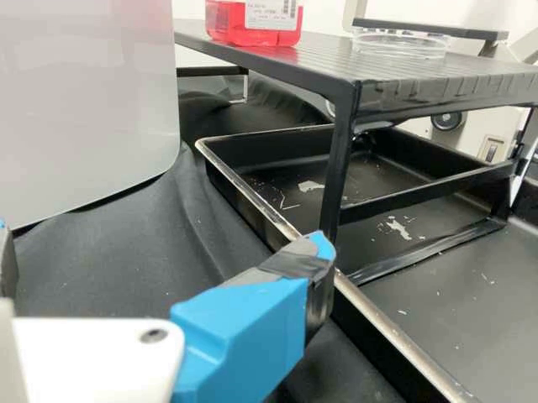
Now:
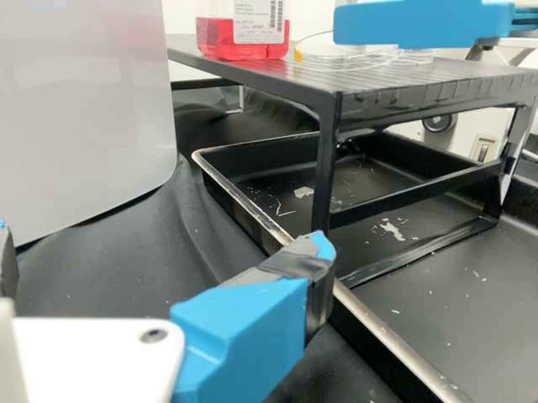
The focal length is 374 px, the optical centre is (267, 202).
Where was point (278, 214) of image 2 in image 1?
[282, 207]
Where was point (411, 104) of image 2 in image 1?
[430, 98]
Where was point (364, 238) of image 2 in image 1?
[370, 236]
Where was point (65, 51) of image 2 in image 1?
[68, 29]
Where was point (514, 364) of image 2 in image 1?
[523, 371]
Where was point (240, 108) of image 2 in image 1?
[244, 98]
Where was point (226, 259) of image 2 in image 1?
[229, 251]
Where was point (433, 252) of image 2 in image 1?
[440, 252]
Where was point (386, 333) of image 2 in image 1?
[397, 336]
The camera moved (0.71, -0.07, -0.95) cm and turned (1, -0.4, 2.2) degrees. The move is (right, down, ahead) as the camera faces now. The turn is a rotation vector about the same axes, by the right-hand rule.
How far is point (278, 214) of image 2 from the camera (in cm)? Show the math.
Same point in image 1: (282, 207)
Lens distortion: small
With the camera's turn undone = (282, 207) rotated by (-1, 0.4, -2.2) degrees = (285, 213)
Parallax in x = 285 - 278 = 7 px, too small to triangulate
Depth by eye: about 40.8 cm
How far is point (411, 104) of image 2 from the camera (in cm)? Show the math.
Same point in image 1: (430, 98)
Lens distortion: small
With the camera's turn undone = (430, 98) rotated by (-1, 0.4, -2.2) degrees = (428, 98)
Parallax in x = 428 - 411 = 17 px
Pixels from centre = 428 - 267 = 161 px
Depth = (focal length * move right - pixels from centre * move ahead) / parallax = (374 * 0.71 - 161 * (-0.95)) / 17 = (265.54 - (-152.95)) / 17 = 418.49 / 17 = 24.6 cm
